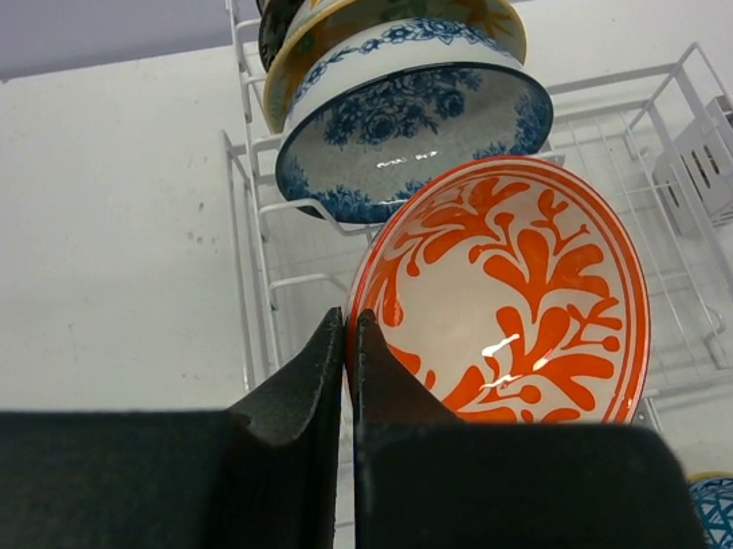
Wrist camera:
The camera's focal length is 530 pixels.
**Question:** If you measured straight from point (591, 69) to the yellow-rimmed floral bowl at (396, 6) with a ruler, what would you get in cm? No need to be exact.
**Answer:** approx 46 centimetres

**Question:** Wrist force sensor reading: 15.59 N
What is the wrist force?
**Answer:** 15.59 N

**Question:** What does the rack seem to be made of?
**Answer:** It seems to be made of white-coated metal wire.

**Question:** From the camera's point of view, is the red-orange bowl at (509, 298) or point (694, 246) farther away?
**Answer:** Point (694, 246) lies farther out.

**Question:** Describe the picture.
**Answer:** A dark gripper is at the edge of a patterned orange and white bowl, with more patterned bowls standing in a white dish rack on a white surface.

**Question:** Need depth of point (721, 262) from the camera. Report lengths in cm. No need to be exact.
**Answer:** Maybe 45 centimetres.

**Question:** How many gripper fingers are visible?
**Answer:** Two fingers

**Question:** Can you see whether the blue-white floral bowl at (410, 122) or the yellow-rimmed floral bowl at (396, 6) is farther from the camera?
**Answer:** Probably the blue-white floral bowl.

